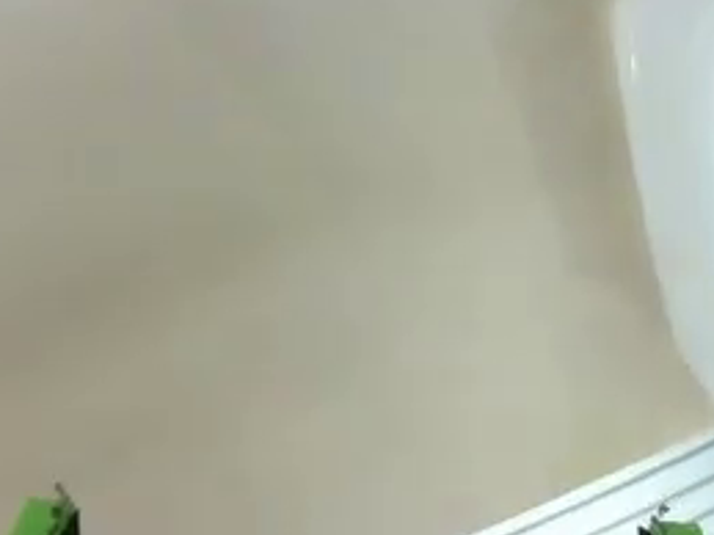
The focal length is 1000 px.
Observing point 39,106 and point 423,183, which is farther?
point 423,183

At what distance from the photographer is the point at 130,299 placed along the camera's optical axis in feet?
1.162

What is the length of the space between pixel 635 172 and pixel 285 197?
137 mm

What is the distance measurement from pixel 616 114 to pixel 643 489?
0.355 metres

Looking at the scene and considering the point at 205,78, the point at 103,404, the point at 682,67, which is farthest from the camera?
the point at 103,404

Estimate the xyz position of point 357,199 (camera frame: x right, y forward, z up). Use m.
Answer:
(0.000, 0.359, 0.024)

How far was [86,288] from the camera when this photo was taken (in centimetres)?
34.8

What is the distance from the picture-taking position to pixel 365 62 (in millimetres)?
340

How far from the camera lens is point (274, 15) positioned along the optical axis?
0.327 meters

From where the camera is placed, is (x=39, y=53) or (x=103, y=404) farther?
(x=103, y=404)

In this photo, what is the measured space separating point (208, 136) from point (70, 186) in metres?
0.051

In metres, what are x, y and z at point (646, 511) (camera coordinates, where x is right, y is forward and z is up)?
(0.198, 0.649, -0.165)

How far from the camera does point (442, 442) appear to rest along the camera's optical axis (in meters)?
0.409

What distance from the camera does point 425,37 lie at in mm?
342

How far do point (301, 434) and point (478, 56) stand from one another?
161 millimetres

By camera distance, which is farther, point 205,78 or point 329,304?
point 329,304

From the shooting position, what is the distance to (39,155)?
32.7 cm

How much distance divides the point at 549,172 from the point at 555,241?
0.029 metres

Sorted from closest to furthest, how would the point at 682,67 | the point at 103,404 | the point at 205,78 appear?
the point at 682,67 → the point at 205,78 → the point at 103,404

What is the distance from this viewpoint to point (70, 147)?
1.076 feet

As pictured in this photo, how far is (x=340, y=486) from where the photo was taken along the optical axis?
40.7 cm

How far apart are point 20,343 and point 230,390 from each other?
81 millimetres

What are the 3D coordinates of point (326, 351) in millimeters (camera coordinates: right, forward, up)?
(-11, 380, -32)
